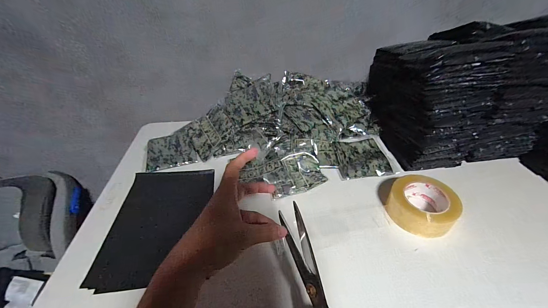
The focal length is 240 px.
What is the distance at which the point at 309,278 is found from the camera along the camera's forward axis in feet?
0.974

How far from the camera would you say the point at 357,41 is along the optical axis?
2.231 ft

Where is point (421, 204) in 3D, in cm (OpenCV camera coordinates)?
(31.7, 11.0, 50.8)

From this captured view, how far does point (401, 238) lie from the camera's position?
44.4 centimetres

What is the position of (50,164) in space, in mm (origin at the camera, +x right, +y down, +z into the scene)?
(-799, 38, 847)

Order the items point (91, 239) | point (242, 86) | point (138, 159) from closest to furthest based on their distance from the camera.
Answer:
point (91, 239) < point (138, 159) < point (242, 86)

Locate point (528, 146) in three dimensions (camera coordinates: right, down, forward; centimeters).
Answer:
(59.7, -1.8, 55.5)

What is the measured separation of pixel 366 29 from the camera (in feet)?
2.200

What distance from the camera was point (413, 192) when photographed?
51.4cm

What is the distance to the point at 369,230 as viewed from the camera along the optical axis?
466 mm

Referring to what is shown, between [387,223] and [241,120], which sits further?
[241,120]

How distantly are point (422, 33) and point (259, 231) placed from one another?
0.734 metres

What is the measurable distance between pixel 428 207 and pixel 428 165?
0.118 metres

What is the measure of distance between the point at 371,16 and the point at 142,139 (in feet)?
2.418

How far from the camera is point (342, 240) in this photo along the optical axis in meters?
0.464

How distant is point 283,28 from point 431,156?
1.636ft

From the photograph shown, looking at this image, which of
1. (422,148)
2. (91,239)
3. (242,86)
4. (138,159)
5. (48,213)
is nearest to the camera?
(91,239)

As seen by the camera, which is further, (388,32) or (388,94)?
(388,32)

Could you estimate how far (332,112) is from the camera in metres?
0.635

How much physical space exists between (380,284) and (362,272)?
33 millimetres

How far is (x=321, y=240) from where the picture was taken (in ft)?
1.527

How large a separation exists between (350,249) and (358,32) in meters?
0.580

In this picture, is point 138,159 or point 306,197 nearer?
point 306,197
